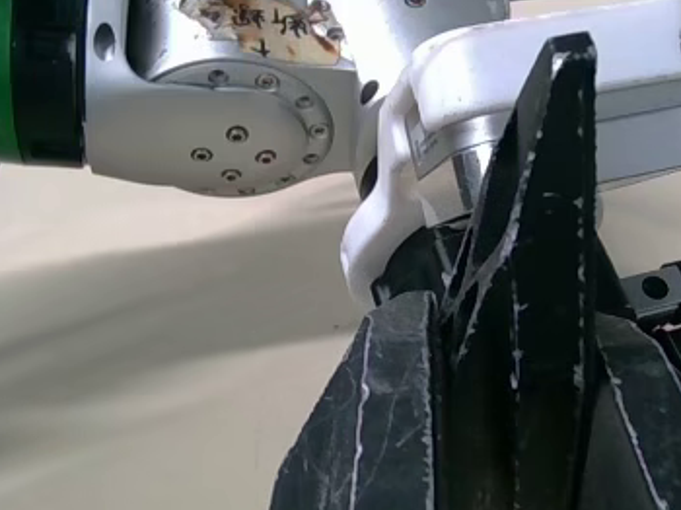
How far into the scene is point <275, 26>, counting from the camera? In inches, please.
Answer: About 7.8 in.
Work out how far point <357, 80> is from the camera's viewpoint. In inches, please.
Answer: That's 7.7 in.
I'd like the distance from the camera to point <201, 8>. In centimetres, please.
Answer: Depth: 19.6 cm.
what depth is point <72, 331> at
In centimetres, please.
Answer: The camera is 25.0 cm from point <72, 331>.
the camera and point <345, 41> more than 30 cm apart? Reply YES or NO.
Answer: NO.
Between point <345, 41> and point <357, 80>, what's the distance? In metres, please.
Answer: I'd say 0.011 m.
